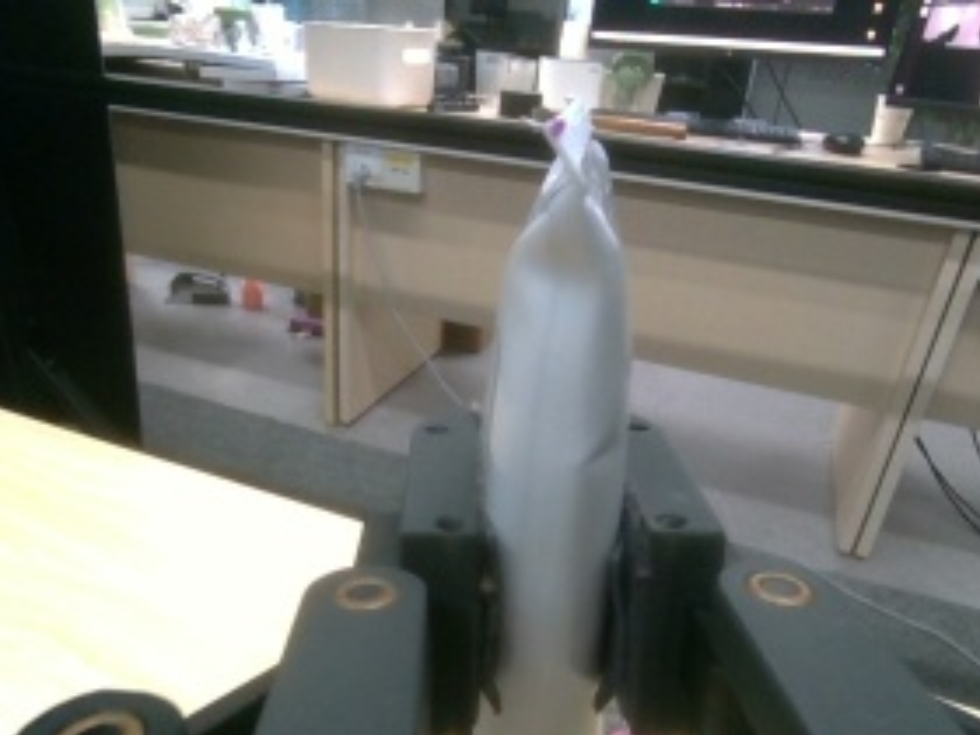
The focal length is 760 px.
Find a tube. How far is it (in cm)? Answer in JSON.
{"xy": [558, 351], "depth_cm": 7.5}
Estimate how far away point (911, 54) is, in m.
1.34
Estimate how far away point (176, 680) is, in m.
0.34
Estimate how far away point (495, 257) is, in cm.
147.3
